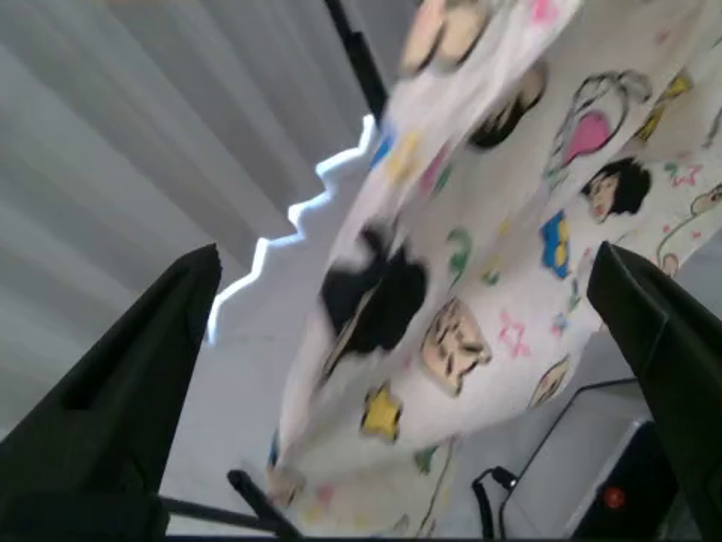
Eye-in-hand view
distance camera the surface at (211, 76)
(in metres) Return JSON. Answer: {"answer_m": 1.140}
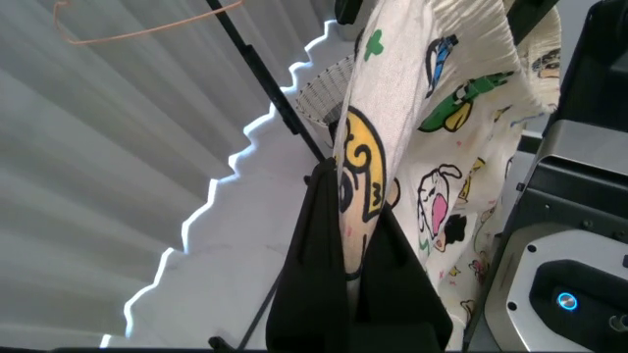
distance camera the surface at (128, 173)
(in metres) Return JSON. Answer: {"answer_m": 1.112}
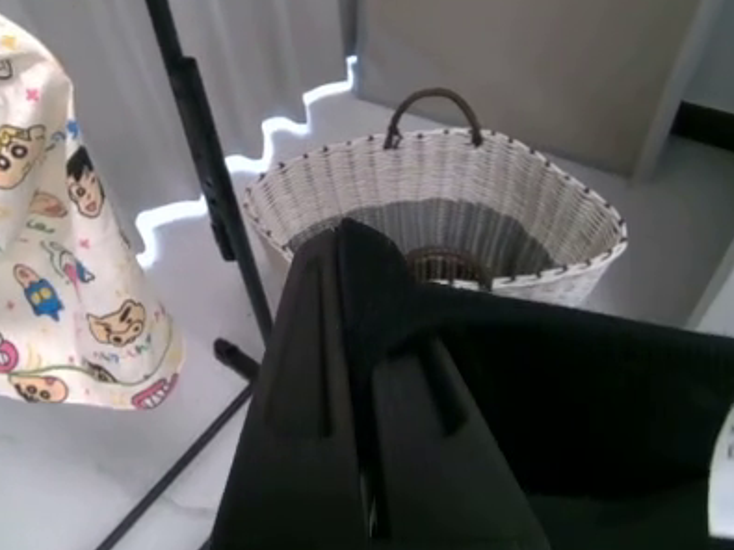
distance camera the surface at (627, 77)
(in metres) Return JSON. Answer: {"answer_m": 1.375}
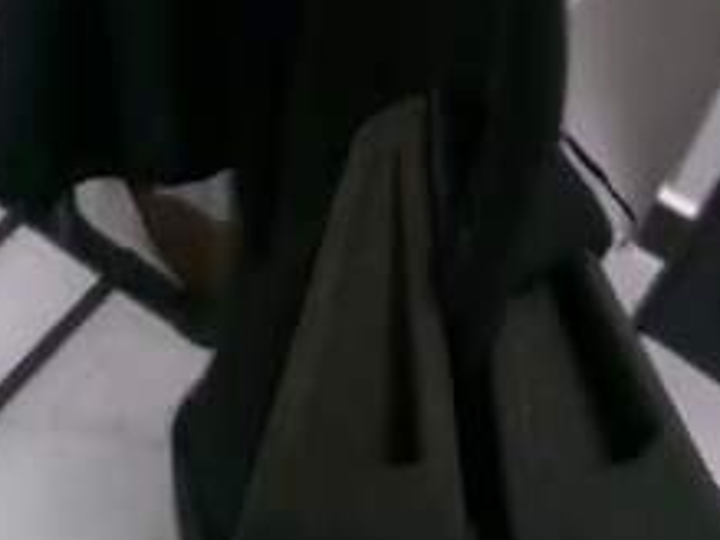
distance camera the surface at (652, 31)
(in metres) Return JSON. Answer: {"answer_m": 1.406}
